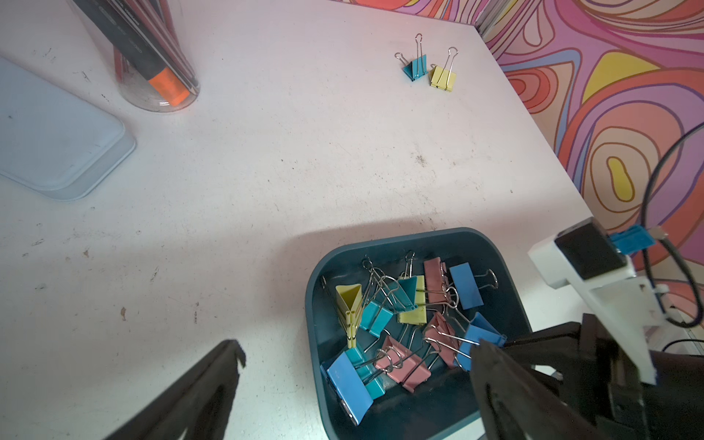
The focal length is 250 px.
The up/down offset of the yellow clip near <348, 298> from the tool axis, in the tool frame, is 0.08 metres down.
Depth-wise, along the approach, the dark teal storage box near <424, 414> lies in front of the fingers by 0.07 metres.
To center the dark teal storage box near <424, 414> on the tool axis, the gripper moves 0.07 metres to the right and 0.17 metres down.
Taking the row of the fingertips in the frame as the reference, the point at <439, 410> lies below it.
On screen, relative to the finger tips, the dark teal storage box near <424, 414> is lower.
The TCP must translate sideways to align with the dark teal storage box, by 0.07 metres to the right.
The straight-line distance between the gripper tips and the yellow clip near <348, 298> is 0.14 metres.
